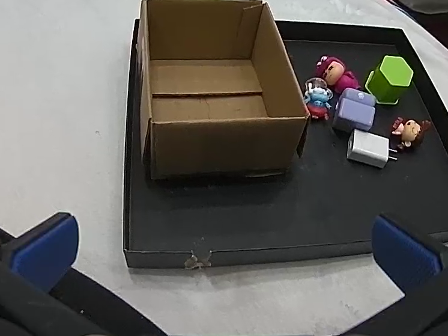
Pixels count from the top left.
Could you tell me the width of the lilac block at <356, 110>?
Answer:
about 1.9 in
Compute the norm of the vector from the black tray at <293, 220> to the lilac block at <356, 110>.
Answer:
about 6.0 in
